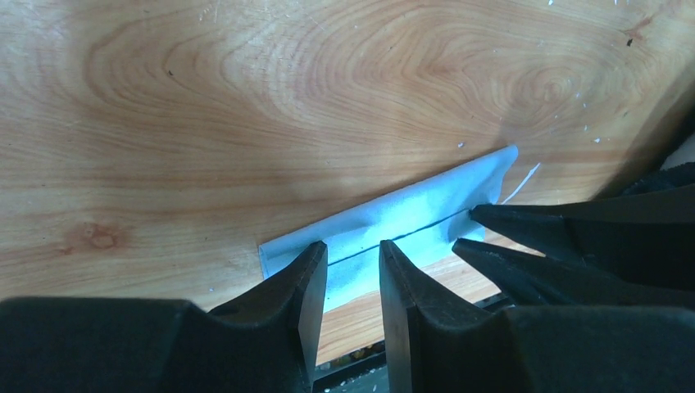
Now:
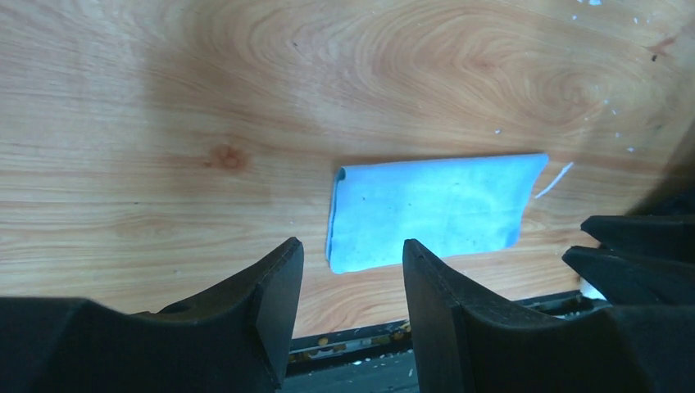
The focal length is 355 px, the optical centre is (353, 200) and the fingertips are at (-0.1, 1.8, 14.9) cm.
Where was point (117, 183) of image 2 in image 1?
out of view
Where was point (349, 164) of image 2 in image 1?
[279, 217]
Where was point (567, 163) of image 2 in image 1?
[535, 164]
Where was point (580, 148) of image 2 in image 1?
[548, 147]
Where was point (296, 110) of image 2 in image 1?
[188, 161]
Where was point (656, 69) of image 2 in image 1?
[630, 54]
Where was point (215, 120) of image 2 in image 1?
[61, 194]
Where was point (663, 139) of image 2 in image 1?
[628, 125]
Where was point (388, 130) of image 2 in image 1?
[326, 165]
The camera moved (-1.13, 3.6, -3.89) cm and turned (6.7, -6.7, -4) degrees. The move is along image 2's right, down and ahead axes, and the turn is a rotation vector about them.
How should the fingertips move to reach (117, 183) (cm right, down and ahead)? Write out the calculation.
Same point in image 1: out of view, so can't triangulate
Depth by eye: about 13.6 cm
Right of the camera: about -9.2 cm
Down from the camera: about -0.6 cm
Offset = (right, down, depth) - fingertips = (-9.2, -0.6, 13.6) - (-0.1, 1.8, 14.9) = (-9.1, -2.4, -1.3) cm
Would closing now pinch that exact spot? no
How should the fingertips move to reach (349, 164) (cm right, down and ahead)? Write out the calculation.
Same point in image 1: (279, 217)
Lens distortion: small
Without the rotation = (279, 217) rotated by (-6.7, 6.7, 4) degrees = (318, 255)
Shift in y = 255 - 164 = 91 px
Pixels from centre = 255 - 200 = 55 px
Depth = (focal length * move down - pixels from centre * move ahead) / shift = (355 * 3.6 - 55 * (-3.89)) / 91 = (1278 - (-213.95)) / 91 = 1491.95 / 91 = 16.4 cm
Right of the camera = (x - centre x) * depth / focal length = (349 - 353) * 16.4 / 355 = -0.2 cm
Down from the camera = (y - centre y) * depth / focal length = (164 - 200) * 16.4 / 355 = -1.7 cm
Offset = (right, down, depth) - fingertips = (-0.2, -1.7, 16.4) - (-0.1, 1.8, 14.9) = (-0.1, -3.5, 1.5) cm
Would closing now pinch that exact spot? no
